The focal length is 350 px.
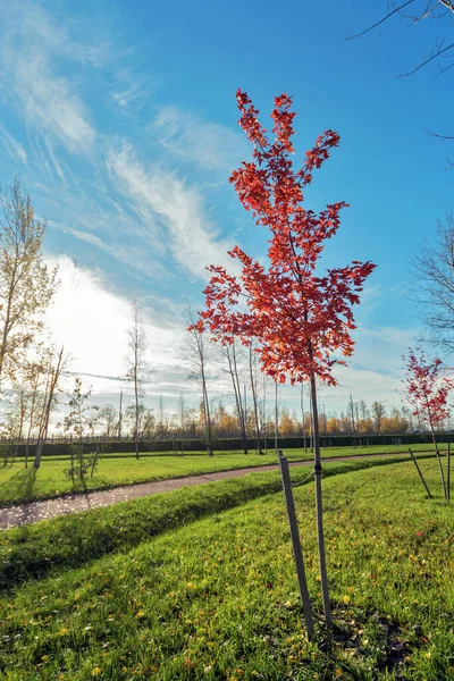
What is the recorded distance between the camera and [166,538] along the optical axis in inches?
304

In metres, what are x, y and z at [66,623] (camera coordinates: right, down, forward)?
(-1.94, 3.43, 4.23)

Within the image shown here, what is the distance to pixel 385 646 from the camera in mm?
3373

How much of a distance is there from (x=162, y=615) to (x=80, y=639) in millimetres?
926

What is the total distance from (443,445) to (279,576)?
46.1 meters

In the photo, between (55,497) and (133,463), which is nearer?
(55,497)

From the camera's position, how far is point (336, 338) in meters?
4.21

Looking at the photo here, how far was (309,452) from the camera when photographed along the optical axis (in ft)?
113

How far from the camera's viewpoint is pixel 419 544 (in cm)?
624

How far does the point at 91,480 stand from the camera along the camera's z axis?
16.2m

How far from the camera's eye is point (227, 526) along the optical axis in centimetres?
832

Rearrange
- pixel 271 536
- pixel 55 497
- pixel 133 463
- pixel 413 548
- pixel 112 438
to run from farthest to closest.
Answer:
pixel 112 438, pixel 133 463, pixel 55 497, pixel 271 536, pixel 413 548

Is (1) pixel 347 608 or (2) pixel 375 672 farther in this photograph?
(1) pixel 347 608

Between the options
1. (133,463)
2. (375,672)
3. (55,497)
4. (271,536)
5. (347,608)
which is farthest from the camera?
(133,463)

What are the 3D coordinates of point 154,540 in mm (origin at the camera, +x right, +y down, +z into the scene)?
(-1603, 4456, 7773)

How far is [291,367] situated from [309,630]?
271 cm

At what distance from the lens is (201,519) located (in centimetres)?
966

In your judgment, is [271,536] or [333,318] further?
[271,536]

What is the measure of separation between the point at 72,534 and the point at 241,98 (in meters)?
8.75

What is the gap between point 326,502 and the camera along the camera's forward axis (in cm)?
1030

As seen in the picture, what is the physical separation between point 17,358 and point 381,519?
632 inches

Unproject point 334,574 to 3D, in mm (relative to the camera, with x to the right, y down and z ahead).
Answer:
(1544, 3374, 5031)

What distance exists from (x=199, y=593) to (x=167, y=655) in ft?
4.33
